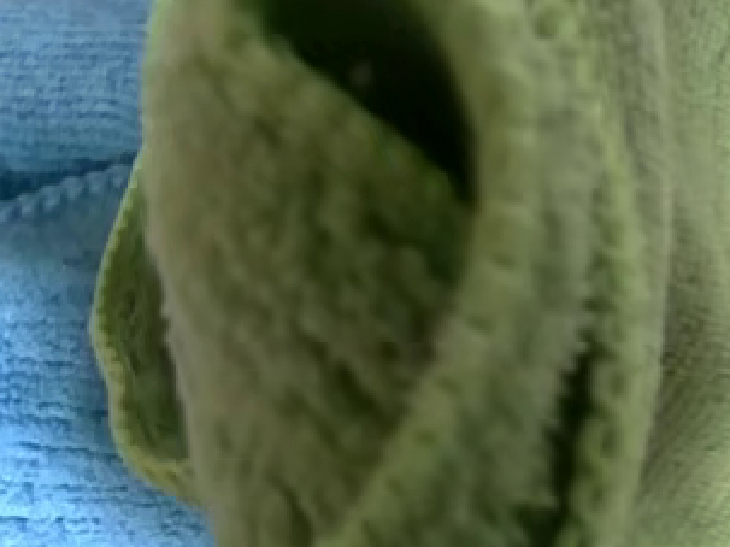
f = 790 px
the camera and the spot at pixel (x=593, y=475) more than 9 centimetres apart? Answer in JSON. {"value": false}
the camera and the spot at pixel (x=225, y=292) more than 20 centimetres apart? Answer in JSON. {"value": false}
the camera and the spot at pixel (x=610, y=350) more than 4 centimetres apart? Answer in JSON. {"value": true}
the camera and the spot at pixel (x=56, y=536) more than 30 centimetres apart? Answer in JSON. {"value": false}
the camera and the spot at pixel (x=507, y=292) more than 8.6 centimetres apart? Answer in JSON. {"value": false}
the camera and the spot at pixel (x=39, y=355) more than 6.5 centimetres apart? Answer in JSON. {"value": true}
